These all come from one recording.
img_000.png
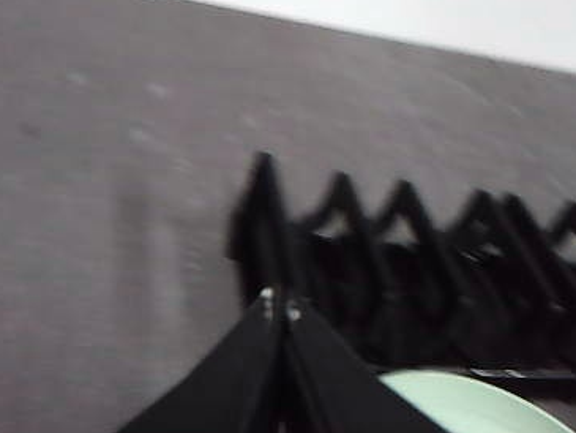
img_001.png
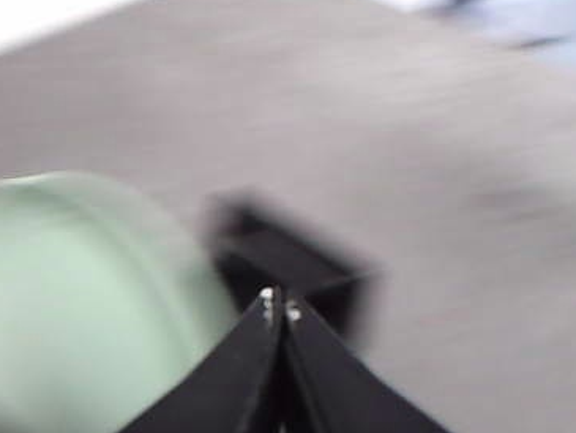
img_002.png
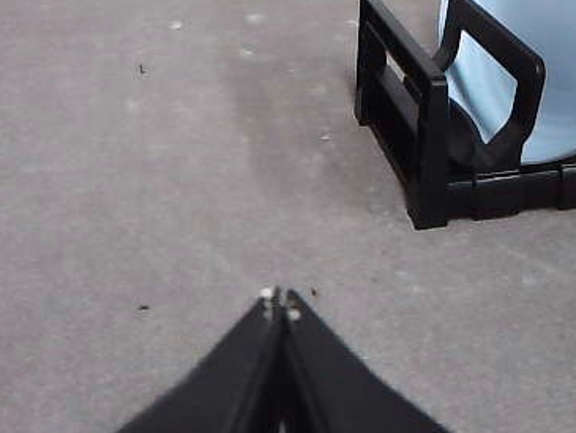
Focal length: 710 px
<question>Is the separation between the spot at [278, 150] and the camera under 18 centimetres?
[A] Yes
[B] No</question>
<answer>B</answer>
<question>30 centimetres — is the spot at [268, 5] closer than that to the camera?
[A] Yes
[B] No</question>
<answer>B</answer>
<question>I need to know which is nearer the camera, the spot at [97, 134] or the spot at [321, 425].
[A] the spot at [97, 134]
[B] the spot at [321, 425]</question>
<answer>B</answer>
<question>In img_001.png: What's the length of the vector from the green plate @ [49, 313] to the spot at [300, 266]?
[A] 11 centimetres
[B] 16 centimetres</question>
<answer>B</answer>
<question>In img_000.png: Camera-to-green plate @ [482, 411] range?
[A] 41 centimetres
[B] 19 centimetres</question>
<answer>A</answer>
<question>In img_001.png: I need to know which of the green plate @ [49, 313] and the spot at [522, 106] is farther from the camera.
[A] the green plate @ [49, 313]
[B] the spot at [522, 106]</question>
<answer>B</answer>
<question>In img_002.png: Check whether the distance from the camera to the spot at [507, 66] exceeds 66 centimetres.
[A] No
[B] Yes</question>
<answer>A</answer>
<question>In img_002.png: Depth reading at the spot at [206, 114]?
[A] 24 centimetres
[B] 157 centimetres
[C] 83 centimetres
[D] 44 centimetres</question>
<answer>D</answer>
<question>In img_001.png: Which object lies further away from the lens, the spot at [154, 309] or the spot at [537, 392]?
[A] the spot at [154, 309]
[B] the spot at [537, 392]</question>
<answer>B</answer>
